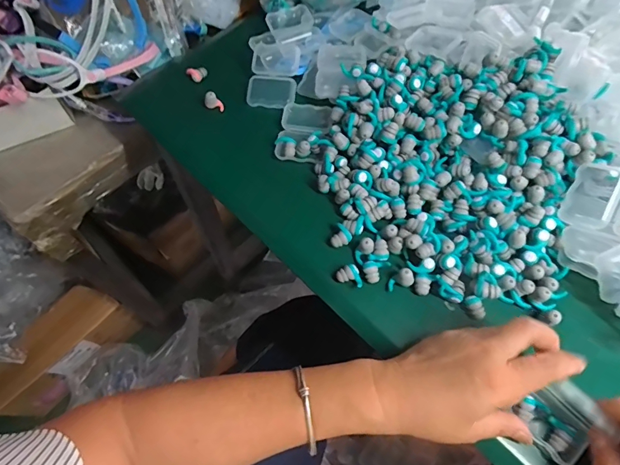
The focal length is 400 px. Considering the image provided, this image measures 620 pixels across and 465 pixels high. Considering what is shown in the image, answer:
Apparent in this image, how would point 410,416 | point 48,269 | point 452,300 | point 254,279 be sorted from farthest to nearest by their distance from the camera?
point 254,279 → point 48,269 → point 452,300 → point 410,416

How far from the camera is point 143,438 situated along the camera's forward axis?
0.26 m

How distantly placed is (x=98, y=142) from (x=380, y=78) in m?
0.41

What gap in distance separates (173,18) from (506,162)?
43.1 centimetres

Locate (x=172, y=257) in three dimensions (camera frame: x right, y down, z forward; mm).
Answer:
(-353, 64, 991)

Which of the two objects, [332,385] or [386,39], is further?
[386,39]

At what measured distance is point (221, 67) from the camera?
46.0cm

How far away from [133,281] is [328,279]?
30.95 inches

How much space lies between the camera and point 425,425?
0.897 ft

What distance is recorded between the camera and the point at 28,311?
0.76m

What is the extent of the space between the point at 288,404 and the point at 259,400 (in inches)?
0.83

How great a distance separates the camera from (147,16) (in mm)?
508

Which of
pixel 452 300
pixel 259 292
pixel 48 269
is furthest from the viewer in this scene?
pixel 259 292

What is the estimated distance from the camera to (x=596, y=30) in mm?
448

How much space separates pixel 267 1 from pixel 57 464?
0.52m

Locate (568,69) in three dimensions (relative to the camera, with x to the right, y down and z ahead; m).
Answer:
(0.236, -0.150, 0.382)

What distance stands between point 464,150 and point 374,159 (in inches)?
3.54

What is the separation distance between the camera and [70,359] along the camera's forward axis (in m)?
0.88

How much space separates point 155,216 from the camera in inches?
33.28

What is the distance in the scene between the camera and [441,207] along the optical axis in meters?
0.38

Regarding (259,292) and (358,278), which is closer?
(358,278)

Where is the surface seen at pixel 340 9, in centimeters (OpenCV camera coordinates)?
(3.8, -28.2, 50.3)

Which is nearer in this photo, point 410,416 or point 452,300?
point 410,416
